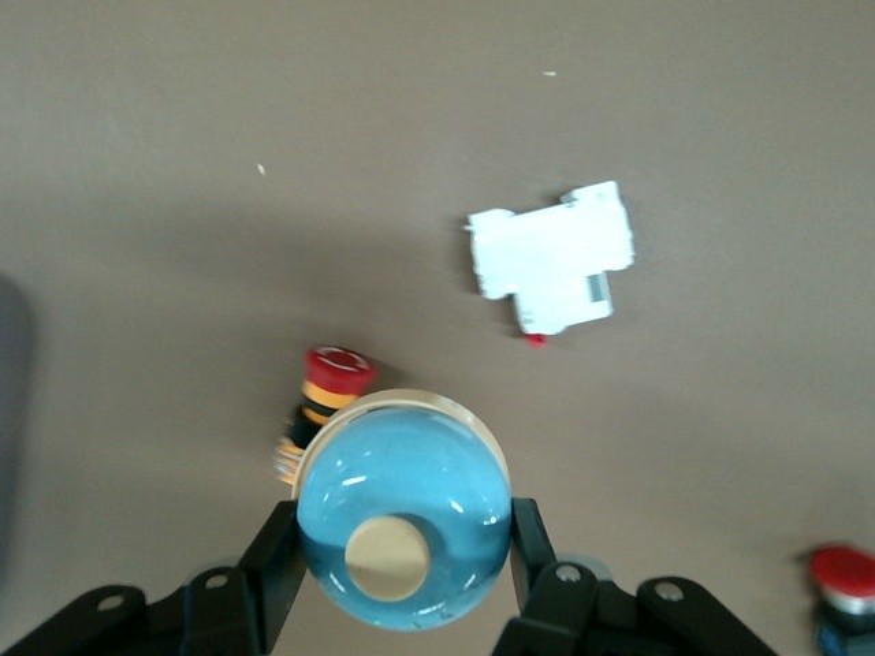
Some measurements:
the blue bell at (402, 525) depth (from camera)	12.3 cm
width of the blue bell at (402, 525)	5.5 cm
